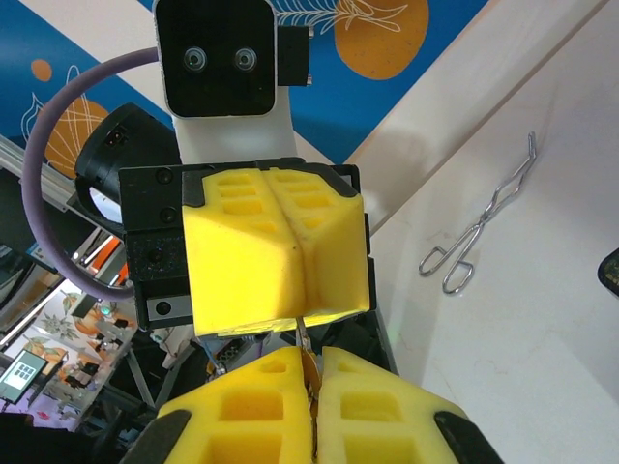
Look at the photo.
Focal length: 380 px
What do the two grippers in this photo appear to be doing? They seem to be passing a small object from one to the other, or holding it between them.
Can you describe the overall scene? Two robot grippers with yellow fingers meet near the middle of the view, beside a pale work surface with a metal tool lying on it. Behind them are a blue, white and orange patterned backdrop and a cluttered area with equipment and cables.
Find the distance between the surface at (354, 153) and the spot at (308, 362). 676 millimetres
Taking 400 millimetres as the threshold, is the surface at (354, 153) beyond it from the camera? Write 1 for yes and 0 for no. 1
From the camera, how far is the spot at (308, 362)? 82 millimetres
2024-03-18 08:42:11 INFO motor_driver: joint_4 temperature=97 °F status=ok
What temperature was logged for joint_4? 97 °F
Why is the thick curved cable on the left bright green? It isn't green; it's purple.
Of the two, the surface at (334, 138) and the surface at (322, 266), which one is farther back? The surface at (334, 138)
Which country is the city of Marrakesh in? Marrakesh is in Morocco.
